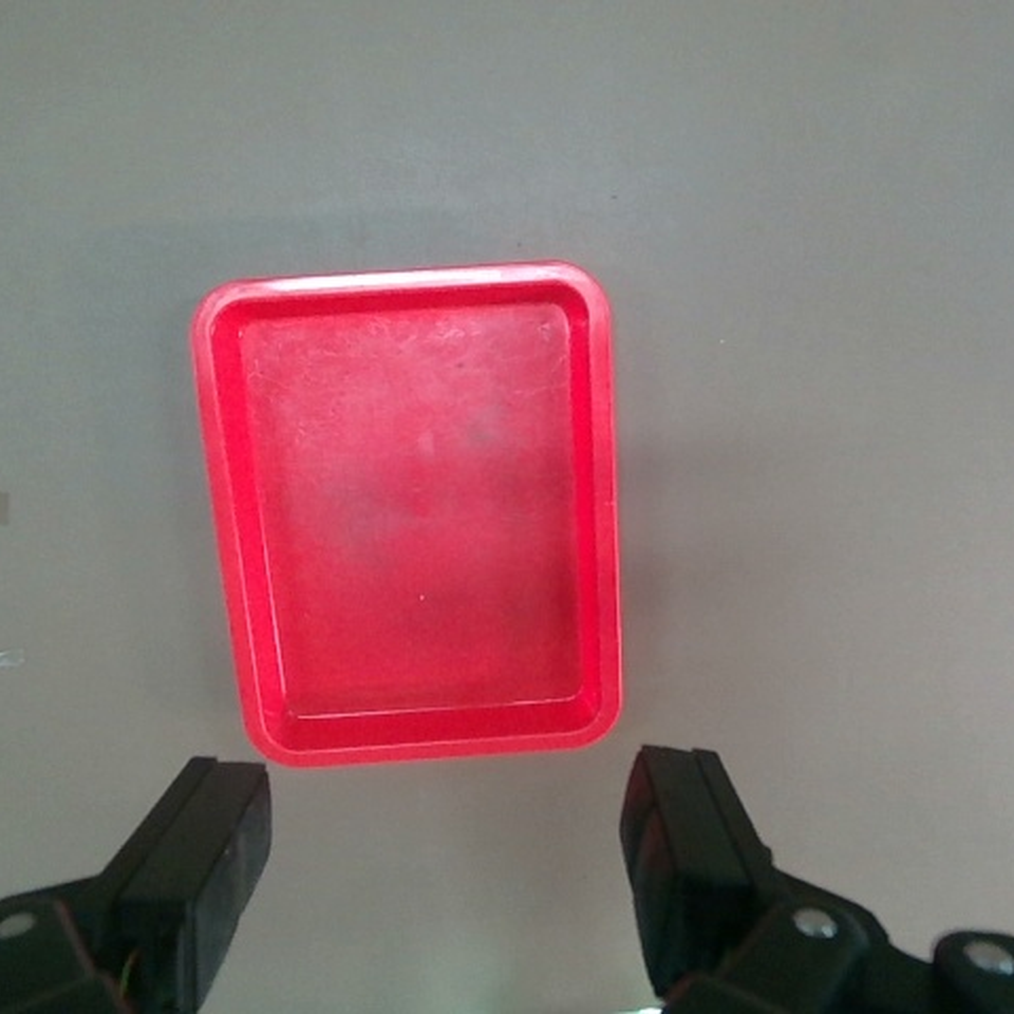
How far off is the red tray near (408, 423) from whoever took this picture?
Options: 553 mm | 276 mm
553 mm

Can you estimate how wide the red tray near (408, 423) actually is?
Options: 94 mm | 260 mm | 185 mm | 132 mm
260 mm

